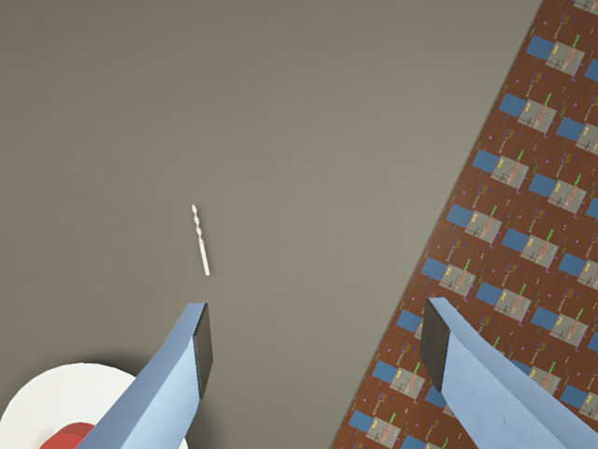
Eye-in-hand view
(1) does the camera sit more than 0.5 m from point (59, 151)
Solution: No.
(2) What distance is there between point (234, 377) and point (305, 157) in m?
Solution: 0.212
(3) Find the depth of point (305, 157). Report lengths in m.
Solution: 0.338
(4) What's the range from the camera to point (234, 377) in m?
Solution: 0.353
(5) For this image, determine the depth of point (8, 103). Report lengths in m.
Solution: 0.360
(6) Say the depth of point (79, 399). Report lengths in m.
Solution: 0.363
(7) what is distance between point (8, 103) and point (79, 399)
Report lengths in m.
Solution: 0.289
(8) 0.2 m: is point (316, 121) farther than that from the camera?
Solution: Yes.
